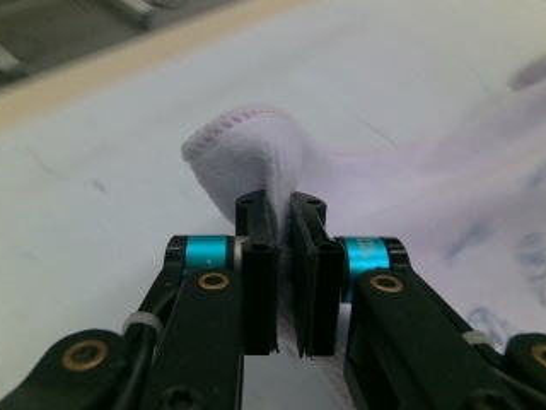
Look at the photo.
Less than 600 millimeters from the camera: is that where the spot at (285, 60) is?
yes
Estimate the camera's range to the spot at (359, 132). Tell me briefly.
It's 285 millimeters away.
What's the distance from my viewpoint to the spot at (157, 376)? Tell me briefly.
Somewhere near 49 millimeters.
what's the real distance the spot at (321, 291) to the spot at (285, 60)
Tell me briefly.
~296 millimeters
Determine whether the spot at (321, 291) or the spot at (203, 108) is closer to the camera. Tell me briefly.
The closer one is the spot at (321, 291).
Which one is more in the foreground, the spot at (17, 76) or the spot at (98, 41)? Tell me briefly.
The spot at (17, 76) is closer.
